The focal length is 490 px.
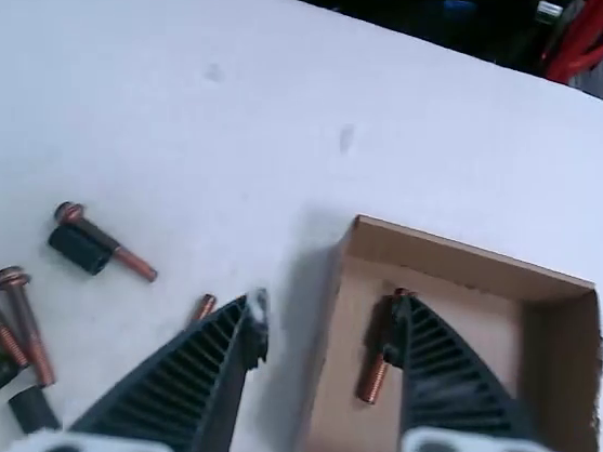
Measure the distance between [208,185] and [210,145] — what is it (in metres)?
0.032

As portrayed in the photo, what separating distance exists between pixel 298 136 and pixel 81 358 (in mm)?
207

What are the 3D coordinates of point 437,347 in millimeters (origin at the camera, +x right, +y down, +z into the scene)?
(30, 27, 107)

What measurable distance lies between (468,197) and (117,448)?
332mm

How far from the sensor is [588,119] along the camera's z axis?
1.341ft

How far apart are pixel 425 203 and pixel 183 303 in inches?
7.26

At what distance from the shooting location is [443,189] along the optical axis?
36.3 centimetres

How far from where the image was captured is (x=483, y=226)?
35.6cm

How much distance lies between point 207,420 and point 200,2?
1.266 feet

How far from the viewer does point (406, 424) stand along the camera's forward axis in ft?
0.276

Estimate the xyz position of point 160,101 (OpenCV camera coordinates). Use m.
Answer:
(-0.104, -0.092, 0.360)

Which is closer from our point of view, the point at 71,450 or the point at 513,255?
the point at 71,450

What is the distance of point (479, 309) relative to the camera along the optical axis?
0.330 m

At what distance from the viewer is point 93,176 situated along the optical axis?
0.330 meters

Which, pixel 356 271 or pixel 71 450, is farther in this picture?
pixel 356 271

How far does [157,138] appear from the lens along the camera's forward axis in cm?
34.8

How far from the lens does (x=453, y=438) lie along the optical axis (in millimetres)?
77

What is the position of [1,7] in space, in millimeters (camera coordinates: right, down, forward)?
(-231, -169, 375)

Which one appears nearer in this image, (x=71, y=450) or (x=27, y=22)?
(x=71, y=450)

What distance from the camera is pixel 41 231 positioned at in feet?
1.022

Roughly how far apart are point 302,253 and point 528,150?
0.203 m
